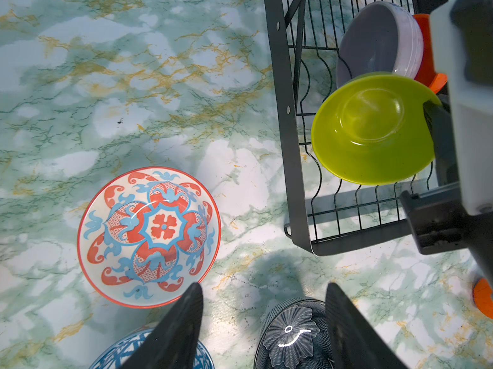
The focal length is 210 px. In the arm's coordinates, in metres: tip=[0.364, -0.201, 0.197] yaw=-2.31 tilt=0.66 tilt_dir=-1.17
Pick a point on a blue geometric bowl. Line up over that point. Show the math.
Blue geometric bowl: pixel (122, 349)
Spot straight below the gripper: (221, 242)
Offset right in the picture ≈ -0.085 m
Offset up in the picture ≈ -0.082 m
Picture right, in the arm's axes = (cos(yaw), sin(yaw)) = (cos(-2.31), sin(-2.31)) = (-0.674, -0.739)
Picture up, in the arm's axes = (-sin(yaw), cos(yaw)) = (0.739, -0.674)
Move = offset right × picture right + offset up × picture up = -0.085 × (-0.674, -0.739) + (-0.082) × (0.739, -0.674) = (-0.003, 0.118) m
Goal = tip + move = (0.364, -0.201) + (-0.003, 0.118) = (0.361, -0.083) m
Length of the move = √((-0.003)² + 0.118²) = 0.118 m
Lined up to begin with (within 0.02 m)? 0.118 ≥ 0.02, so no
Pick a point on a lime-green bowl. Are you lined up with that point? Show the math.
Lime-green bowl: pixel (371, 137)
Spot straight below the gripper: (221, 242)
Offset right in the picture ≈ 0.156 m
Offset up in the picture ≈ 0.105 m
Picture right, in the arm's axes = (cos(yaw), sin(yaw)) = (cos(-2.31), sin(-2.31)) = (-0.674, -0.739)
Picture up, in the arm's axes = (-sin(yaw), cos(yaw)) = (0.739, -0.674)
Move = offset right × picture right + offset up × picture up = 0.156 × (-0.674, -0.739) + 0.105 × (0.739, -0.674) = (-0.028, -0.186) m
Goal = tip + move = (0.364, -0.201) + (-0.028, -0.186) = (0.336, -0.387) m
Length of the move = √((-0.028)² + (-0.186)²) = 0.188 m
Lined up (within 0.02 m)? 0.188 ≥ 0.02, so no
